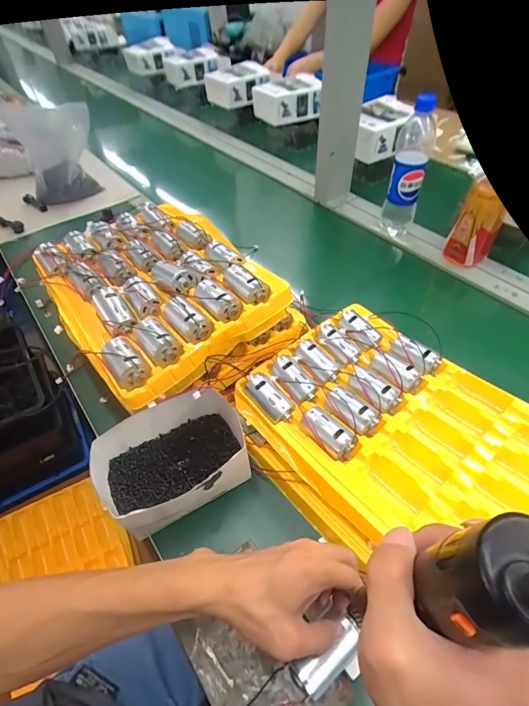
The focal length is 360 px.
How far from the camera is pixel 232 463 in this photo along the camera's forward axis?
14.18 inches

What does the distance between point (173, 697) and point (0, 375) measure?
68.9cm

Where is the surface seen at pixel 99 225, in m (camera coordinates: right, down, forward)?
(-0.255, -0.196, 0.558)

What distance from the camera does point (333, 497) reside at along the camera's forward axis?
37.8 cm

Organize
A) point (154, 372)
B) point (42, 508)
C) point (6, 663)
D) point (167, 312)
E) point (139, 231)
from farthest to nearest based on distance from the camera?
point (42, 508)
point (139, 231)
point (167, 312)
point (154, 372)
point (6, 663)

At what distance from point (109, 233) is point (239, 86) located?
0.89 metres

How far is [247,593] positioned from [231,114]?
1.37 metres

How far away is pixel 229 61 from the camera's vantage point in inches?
58.41

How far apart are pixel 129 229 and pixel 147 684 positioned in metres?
0.59

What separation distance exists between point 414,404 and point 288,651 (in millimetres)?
278

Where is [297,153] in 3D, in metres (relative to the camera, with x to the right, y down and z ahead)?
(0.103, -0.626, 1.136)

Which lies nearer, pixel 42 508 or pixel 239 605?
pixel 239 605

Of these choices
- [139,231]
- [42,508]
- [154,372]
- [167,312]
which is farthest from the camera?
[42,508]

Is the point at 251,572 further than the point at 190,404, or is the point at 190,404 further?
the point at 190,404

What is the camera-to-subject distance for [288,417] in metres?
0.42

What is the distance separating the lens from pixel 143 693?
41.3 cm

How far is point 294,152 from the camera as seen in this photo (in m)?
1.14

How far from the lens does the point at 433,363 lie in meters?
0.45

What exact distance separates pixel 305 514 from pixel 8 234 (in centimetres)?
87.7

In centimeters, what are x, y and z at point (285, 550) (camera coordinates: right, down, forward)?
(1.7, 16.0, 29.3)

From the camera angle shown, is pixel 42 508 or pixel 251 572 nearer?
pixel 251 572

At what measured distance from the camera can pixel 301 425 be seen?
41.2 cm

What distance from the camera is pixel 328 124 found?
72.9 cm
